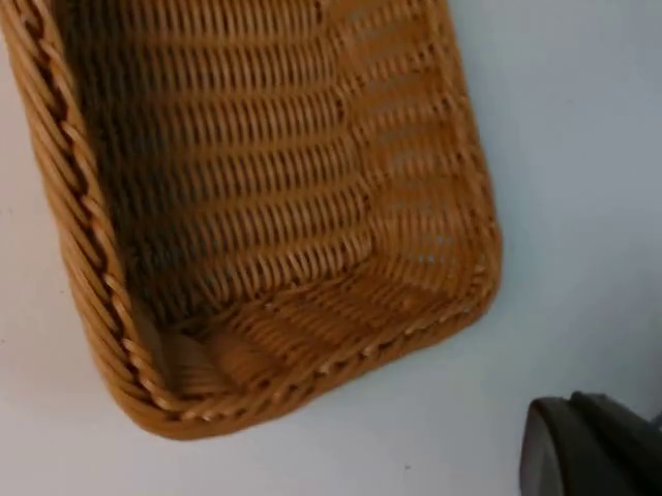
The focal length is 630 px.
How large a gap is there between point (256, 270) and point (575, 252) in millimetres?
232

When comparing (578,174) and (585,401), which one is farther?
(578,174)

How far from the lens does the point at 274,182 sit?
293mm

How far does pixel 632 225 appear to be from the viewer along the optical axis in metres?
0.451

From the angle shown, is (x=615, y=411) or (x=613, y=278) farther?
(x=613, y=278)

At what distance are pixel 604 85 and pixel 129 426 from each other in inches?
14.95

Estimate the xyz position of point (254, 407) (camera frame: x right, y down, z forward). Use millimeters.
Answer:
(-27, 50, 215)

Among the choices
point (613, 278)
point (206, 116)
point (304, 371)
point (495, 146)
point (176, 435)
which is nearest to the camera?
point (176, 435)

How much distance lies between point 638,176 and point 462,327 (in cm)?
25.1

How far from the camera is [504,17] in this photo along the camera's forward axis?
394mm

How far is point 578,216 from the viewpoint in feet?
1.368

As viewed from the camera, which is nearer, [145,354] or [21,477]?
[145,354]

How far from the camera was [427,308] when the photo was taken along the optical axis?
28.2cm

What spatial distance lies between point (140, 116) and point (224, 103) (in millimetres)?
39

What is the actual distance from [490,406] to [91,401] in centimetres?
22.1

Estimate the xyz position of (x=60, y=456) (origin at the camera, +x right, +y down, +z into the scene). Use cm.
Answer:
(-10.3, 7.4, 24.0)

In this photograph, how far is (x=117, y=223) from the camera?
250 millimetres

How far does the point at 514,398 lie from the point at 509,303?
5.6 centimetres

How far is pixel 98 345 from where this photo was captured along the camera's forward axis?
7.57 inches

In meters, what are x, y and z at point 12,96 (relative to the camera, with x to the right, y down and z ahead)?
(-0.120, -0.061, 0.239)

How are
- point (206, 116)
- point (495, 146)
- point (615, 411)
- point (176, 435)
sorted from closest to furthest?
1. point (615, 411)
2. point (176, 435)
3. point (206, 116)
4. point (495, 146)

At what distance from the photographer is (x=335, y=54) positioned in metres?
0.315

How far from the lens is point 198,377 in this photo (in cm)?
21.9
